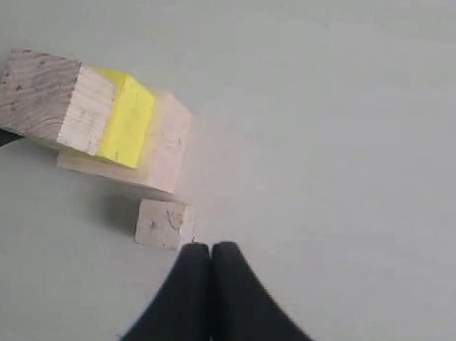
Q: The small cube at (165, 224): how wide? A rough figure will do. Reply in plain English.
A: Measured across, the small cube at (165, 224) comes to 2 inches.
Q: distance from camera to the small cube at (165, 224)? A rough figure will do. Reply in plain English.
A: The scene depth at the small cube at (165, 224) is 16 inches.
